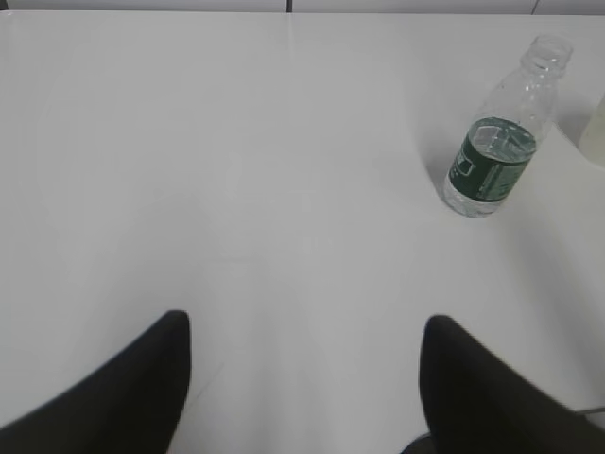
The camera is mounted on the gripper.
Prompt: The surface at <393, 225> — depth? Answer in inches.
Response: About 17.0 inches from the camera.

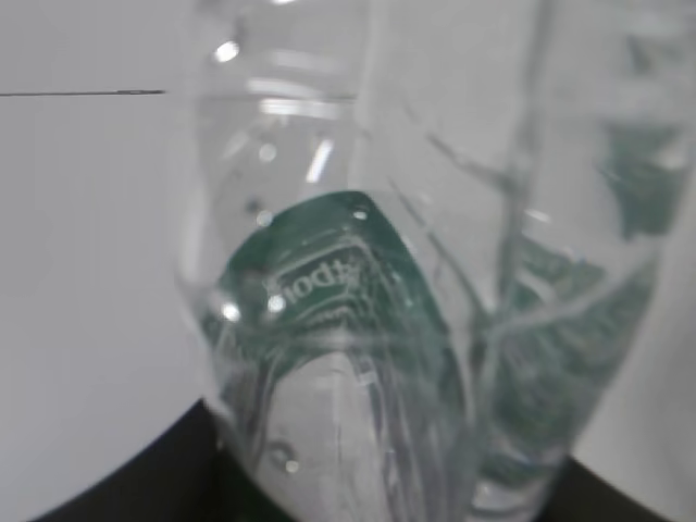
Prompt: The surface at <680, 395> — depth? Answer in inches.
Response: About 7.9 inches from the camera.

